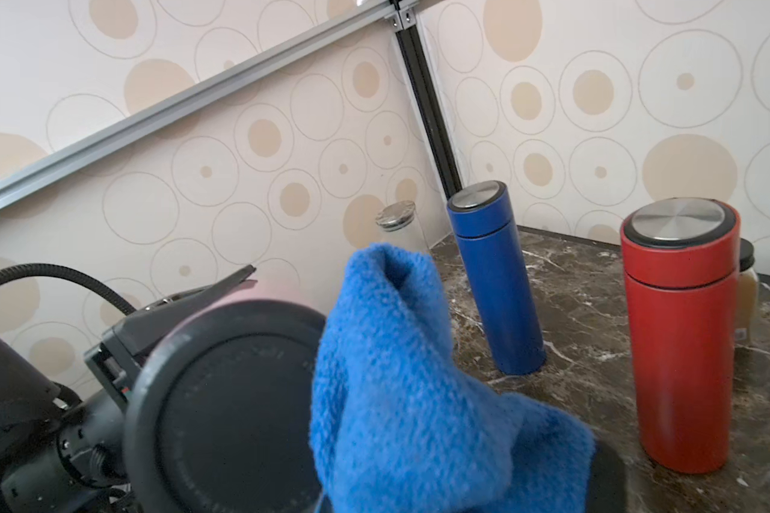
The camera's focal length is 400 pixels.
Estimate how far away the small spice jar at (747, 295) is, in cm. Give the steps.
Actual span ≈ 10.0 cm
Edge pixels: (744, 343), (751, 242)
Span in pixels = √((751 − 744)² + (343 − 242)²) = 101 px
Distance = focal length × actual span ÷ span in pixels = 400 × 10.0 ÷ 101 = 39.6 cm
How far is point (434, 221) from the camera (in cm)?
92.1
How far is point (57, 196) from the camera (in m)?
0.572
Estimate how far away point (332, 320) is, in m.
0.089
